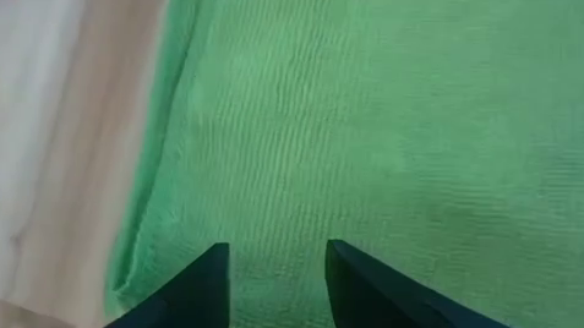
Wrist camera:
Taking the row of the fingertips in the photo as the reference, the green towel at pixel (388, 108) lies above it.
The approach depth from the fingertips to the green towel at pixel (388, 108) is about 3 cm.
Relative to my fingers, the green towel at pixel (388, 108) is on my right.
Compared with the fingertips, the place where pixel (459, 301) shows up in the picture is lower.
